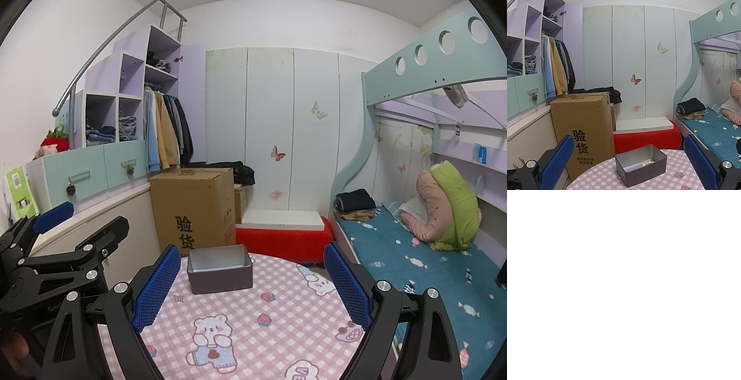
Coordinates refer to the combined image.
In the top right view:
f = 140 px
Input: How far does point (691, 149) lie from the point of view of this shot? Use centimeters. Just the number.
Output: 9.1
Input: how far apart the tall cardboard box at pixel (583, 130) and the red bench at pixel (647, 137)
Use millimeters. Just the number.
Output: 720
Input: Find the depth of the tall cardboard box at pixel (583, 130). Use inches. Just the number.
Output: 39.0
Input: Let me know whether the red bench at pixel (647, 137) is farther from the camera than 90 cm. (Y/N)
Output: Y.
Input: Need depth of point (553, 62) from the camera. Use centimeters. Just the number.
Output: 108.7
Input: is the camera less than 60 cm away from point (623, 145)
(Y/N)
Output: N.
